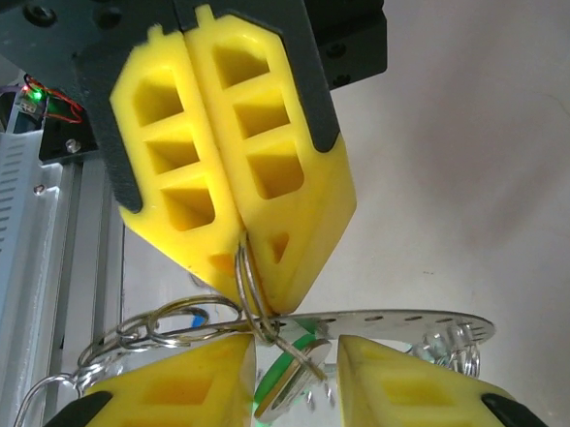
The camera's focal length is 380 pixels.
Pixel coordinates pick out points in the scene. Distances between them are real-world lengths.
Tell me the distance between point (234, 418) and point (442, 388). Around 3.8 cm
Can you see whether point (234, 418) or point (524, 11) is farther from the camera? Point (524, 11)
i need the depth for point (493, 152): Around 32.8 cm
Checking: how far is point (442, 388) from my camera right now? Around 6.6 cm
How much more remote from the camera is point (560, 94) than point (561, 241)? Around 7.8 cm
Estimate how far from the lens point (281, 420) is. Around 23.5 cm
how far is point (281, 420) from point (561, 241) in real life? Around 24.0 cm
